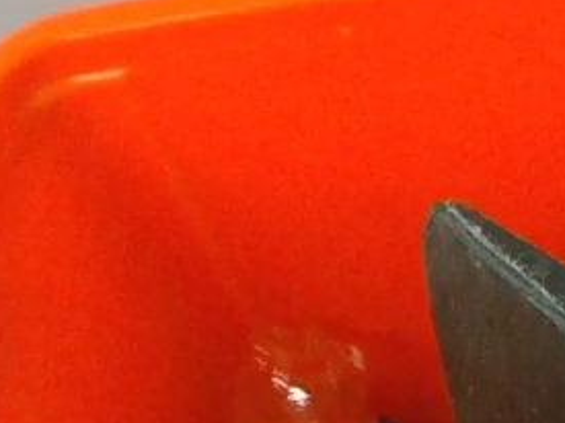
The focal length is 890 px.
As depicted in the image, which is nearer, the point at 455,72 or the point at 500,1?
the point at 500,1

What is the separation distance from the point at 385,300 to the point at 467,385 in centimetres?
32.9

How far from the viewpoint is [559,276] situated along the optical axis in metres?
0.111

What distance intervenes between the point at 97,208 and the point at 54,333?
0.060 meters

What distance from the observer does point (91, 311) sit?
0.383 metres

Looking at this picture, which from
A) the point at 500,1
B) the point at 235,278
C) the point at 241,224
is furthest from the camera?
the point at 235,278

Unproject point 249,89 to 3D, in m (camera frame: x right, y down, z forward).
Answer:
(-0.014, -0.050, 0.357)

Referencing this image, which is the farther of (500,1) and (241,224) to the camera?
(241,224)

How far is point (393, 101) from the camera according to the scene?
1.176ft

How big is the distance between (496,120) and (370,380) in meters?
0.191

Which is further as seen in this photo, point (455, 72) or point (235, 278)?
point (235, 278)

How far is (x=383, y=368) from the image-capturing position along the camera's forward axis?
492mm

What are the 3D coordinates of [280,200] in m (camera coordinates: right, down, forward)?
(-0.002, -0.006, 0.405)

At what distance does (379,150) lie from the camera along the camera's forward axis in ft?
1.247

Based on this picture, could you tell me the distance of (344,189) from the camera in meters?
0.399

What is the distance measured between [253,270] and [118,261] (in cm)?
7.3

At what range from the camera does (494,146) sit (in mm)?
372

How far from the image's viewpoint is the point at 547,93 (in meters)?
0.348

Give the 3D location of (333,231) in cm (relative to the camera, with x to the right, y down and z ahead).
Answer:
(2.3, 0.8, 42.0)

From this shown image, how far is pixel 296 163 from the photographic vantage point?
1.269 ft

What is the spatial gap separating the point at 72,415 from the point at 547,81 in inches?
8.96

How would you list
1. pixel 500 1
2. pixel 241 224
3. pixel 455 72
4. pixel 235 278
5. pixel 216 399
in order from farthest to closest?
1. pixel 216 399
2. pixel 235 278
3. pixel 241 224
4. pixel 455 72
5. pixel 500 1

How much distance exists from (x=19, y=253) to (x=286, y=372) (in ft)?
0.634
